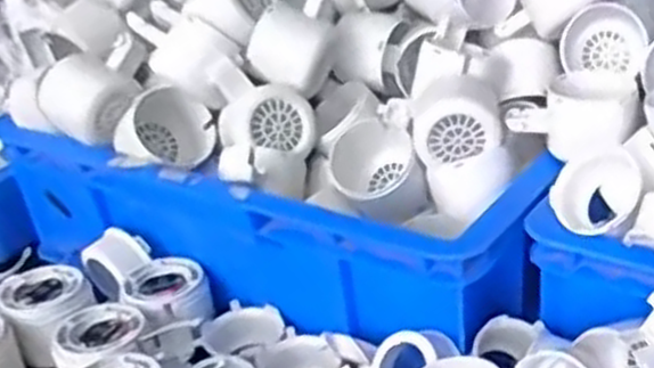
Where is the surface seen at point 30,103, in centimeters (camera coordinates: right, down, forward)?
(-20.5, -5.5, 66.5)

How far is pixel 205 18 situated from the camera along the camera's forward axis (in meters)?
0.622

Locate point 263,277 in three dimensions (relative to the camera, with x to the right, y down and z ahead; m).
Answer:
(-0.042, 0.064, 0.605)

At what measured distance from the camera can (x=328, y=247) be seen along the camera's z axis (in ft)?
1.736

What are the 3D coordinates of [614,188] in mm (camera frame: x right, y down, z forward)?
(171, 2, 496)

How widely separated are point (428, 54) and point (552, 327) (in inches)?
8.16

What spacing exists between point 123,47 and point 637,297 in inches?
15.82

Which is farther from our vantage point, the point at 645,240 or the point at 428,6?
the point at 428,6

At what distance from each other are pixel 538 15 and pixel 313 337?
273 millimetres

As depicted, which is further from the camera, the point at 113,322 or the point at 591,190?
the point at 113,322

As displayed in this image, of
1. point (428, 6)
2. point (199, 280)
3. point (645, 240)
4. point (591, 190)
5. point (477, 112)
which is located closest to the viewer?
point (645, 240)

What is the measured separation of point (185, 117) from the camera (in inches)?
25.34

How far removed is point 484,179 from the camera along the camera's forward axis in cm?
55.7

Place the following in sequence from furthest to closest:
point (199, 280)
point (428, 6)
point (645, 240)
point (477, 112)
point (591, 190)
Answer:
point (428, 6) → point (199, 280) → point (477, 112) → point (591, 190) → point (645, 240)

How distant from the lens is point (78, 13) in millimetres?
711

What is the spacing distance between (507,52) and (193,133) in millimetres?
232

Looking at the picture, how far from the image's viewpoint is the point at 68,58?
65.5 cm

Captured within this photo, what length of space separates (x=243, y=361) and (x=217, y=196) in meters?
0.106

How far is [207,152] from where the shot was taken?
64.0 cm

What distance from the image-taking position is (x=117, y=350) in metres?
0.555

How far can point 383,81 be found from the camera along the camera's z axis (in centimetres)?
65.8

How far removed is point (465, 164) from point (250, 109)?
0.504ft
